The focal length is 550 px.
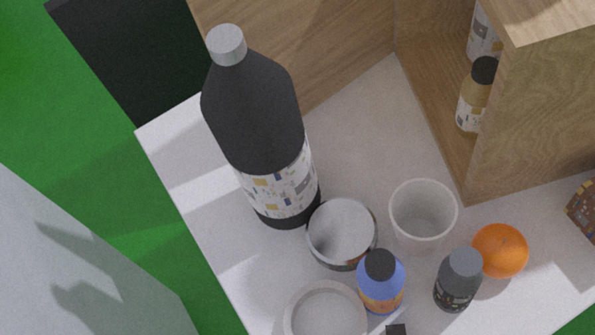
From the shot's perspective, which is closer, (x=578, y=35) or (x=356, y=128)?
(x=578, y=35)

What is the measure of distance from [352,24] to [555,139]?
27.0 cm

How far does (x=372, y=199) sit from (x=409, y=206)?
6.2 centimetres

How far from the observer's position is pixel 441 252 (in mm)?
646

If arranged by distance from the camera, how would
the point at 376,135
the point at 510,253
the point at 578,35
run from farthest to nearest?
the point at 376,135, the point at 510,253, the point at 578,35

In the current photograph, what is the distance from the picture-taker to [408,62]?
2.485 ft

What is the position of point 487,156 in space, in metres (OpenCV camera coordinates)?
(0.191, -0.011, 0.554)

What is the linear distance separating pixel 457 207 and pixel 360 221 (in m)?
0.12

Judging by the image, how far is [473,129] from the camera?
67.0 centimetres

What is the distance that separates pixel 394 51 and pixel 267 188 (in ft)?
1.08

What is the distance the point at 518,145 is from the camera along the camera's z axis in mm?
551

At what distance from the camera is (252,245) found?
2.244ft

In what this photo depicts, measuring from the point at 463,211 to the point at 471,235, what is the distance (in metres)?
0.03

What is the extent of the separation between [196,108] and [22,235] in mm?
283

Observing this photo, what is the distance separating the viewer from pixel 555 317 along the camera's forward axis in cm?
59.6

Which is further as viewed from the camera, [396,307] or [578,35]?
[396,307]

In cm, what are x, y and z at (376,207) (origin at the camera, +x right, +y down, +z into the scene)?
(9.9, 4.9, 68.4)

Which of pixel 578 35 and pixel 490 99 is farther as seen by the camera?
pixel 490 99

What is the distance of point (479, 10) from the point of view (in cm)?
66.0

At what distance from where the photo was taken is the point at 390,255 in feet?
1.73

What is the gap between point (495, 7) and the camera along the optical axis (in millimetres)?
422

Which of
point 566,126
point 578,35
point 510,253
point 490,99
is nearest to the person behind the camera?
point 578,35

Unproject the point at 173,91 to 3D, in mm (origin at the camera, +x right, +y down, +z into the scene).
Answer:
(-227, -139, 1010)
